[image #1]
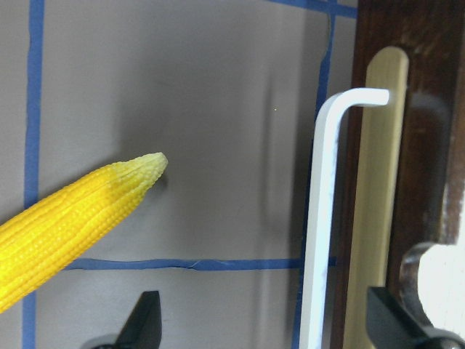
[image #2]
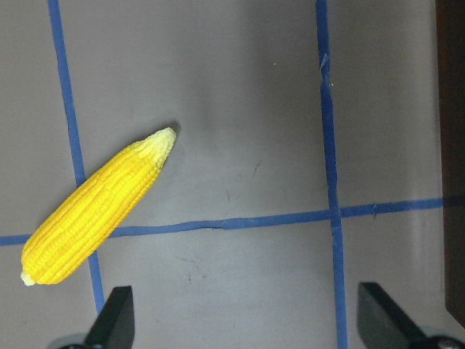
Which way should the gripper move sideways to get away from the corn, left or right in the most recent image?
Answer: right
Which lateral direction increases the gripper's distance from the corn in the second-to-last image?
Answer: right
